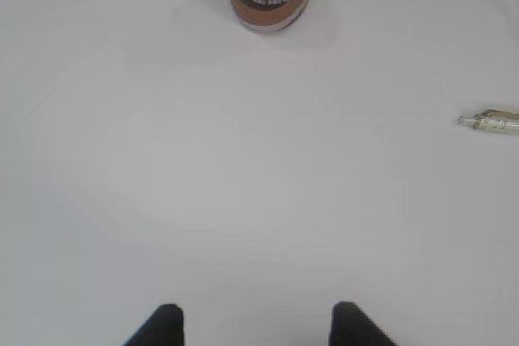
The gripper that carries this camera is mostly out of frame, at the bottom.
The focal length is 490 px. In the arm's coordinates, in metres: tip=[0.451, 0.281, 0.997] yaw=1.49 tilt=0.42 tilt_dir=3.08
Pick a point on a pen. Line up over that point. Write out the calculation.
Pen: pixel (491, 121)
Where the gripper would land: (256, 271)
Gap right in the picture ≈ 0.165 m
Gap up in the picture ≈ 0.109 m
Picture right, in the arm's axes = (cos(yaw), sin(yaw)) = (cos(1.49), sin(1.49)) = (0.081, 0.997)
Picture up, in the arm's axes = (-sin(yaw), cos(yaw)) = (-0.997, 0.081)
Move = gap right × picture right + gap up × picture up = 0.165 × (0.081, 0.997) + 0.109 × (-0.997, 0.081) = (-0.095, 0.173) m
Target = tip + move = (0.451, 0.281) + (-0.095, 0.173) = (0.356, 0.454) m
Distance to move = √((-0.095)² + 0.173²) = 0.197 m
Lined up to begin with (within 0.02 m)? 0.197 ≥ 0.02, so no
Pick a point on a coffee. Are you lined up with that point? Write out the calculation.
Coffee: pixel (264, 8)
Where the gripper would land: (256, 271)
Gap right in the picture ≈ 0.004 m
Gap up in the picture ≈ 0.177 m
Picture right, in the arm's axes = (cos(yaw), sin(yaw)) = (cos(1.49), sin(1.49)) = (0.081, 0.997)
Picture up, in the arm's axes = (-sin(yaw), cos(yaw)) = (-0.997, 0.081)
Move = gap right × picture right + gap up × picture up = 0.004 × (0.081, 0.997) + 0.177 × (-0.997, 0.081) = (-0.176, 0.018) m
Target = tip + move = (0.451, 0.281) + (-0.176, 0.018) = (0.275, 0.299) m
Distance to move = √((-0.176)² + 0.018²) = 0.177 m
Lined up (within 0.02 m)? 0.177 ≥ 0.02, so no
